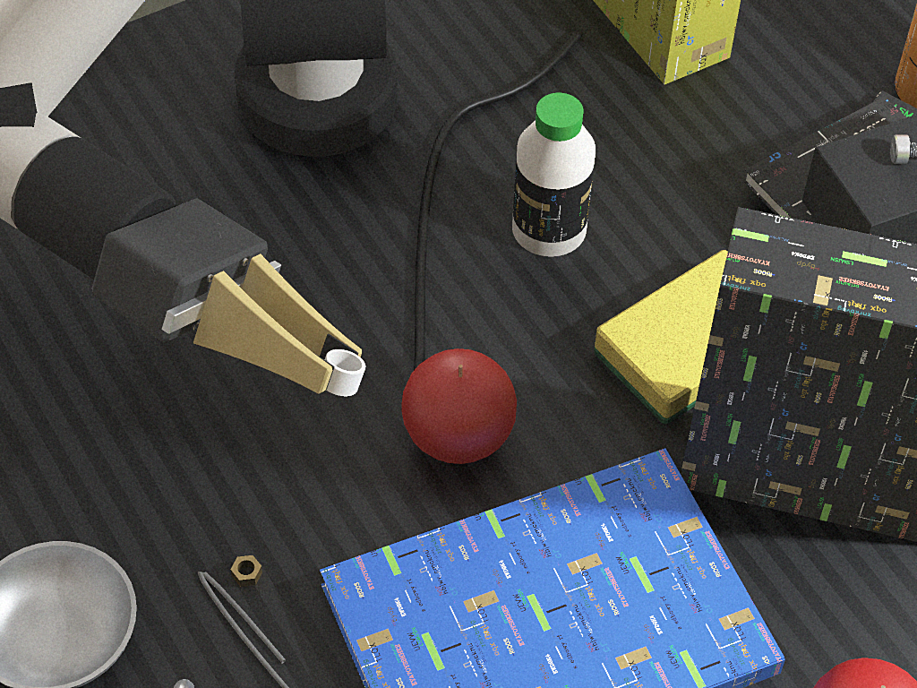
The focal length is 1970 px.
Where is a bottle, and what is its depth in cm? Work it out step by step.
Position in the image: (553, 178)
Endpoints: (516, 171), (592, 177)
Size in pixels = sqrt((592 - 516)^2 + (177 - 171)^2) = 76 px
True size ≈ 5.0 cm
Depth = focal length * true size / size in pixels = 1970 * 5.0 / 76 = 129.6 cm
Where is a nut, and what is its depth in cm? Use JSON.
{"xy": [244, 563], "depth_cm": 118.4}
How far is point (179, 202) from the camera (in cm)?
135.5
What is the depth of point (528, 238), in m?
1.326
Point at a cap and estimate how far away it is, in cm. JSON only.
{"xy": [345, 372], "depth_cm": 110.9}
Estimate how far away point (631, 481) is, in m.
1.208
